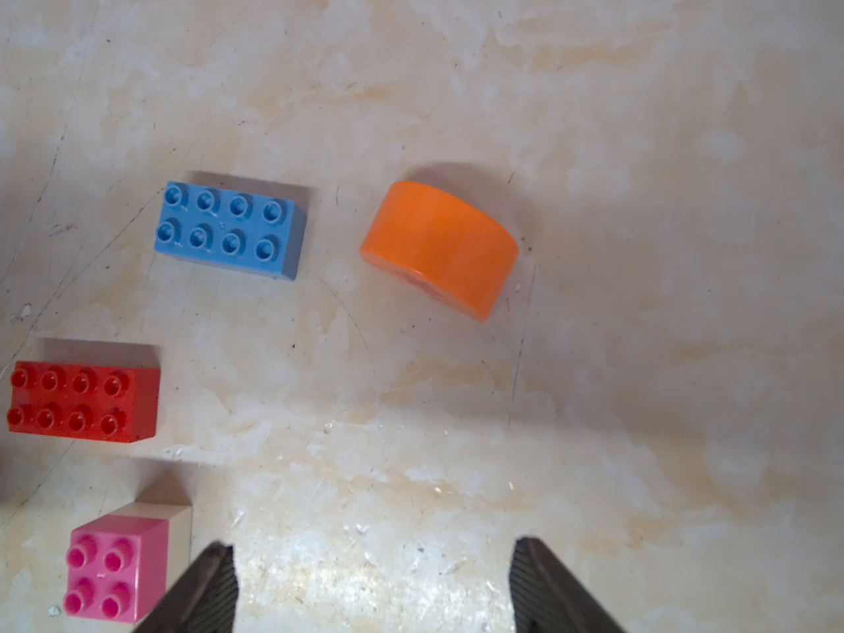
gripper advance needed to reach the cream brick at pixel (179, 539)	78 millimeters
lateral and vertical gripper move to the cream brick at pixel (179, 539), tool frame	Left: 88 millimeters and down: 85 millimeters
